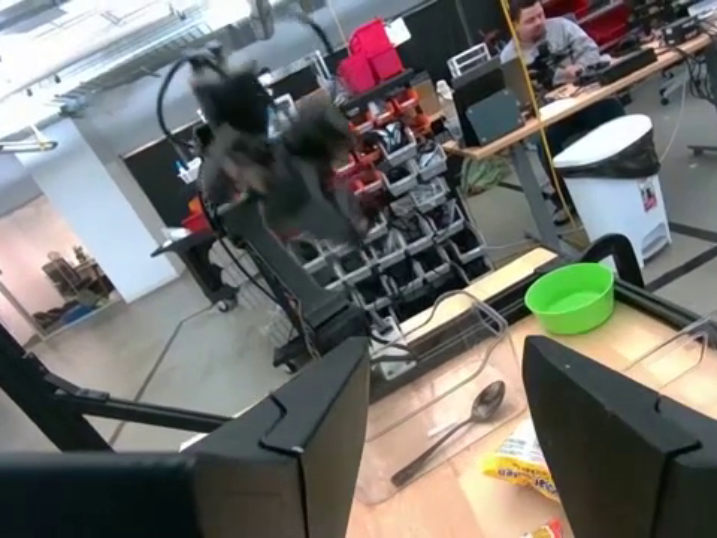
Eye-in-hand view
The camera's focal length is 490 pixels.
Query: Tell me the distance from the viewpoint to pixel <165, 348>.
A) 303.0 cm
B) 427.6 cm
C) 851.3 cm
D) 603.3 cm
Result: B
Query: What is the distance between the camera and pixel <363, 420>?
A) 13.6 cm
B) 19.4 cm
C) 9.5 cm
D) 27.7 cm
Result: C
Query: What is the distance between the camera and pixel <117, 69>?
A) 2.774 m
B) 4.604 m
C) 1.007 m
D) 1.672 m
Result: B
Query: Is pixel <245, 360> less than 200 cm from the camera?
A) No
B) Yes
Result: A
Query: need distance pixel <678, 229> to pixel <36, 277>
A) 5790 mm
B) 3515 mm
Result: A
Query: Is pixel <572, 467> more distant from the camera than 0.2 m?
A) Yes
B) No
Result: B
